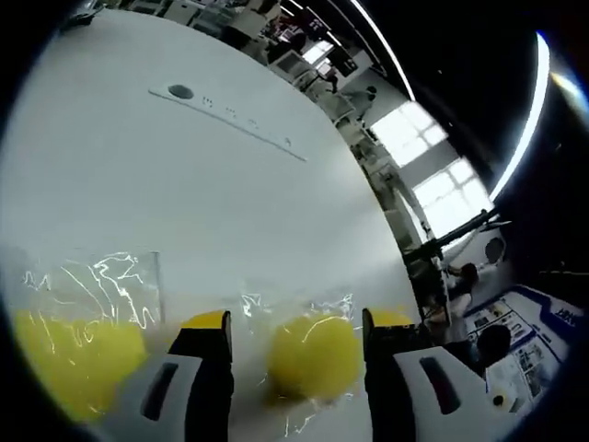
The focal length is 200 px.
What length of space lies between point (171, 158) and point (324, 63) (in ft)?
12.219

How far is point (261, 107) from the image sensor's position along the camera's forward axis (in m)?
0.358

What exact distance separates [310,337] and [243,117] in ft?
1.044

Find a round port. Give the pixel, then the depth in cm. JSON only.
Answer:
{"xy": [181, 92], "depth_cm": 19.7}

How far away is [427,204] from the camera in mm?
3885

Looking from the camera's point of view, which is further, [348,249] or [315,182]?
[315,182]

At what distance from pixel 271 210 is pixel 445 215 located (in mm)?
4836

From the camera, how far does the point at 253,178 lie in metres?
0.229

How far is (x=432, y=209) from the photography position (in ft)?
12.486

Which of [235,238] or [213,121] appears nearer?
[235,238]

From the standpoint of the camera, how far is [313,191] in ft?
1.081

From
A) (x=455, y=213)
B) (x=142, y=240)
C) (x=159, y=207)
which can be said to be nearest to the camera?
(x=142, y=240)

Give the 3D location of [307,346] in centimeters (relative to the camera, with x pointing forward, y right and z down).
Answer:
(11.9, 0.7, 9.0)

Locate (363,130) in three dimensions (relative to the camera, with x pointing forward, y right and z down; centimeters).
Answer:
(389.2, 147.2, -206.1)

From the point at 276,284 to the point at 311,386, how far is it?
99 mm

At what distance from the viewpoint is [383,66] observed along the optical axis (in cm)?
423.8

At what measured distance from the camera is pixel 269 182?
24.7 cm

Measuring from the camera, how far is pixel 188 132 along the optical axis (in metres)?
0.180
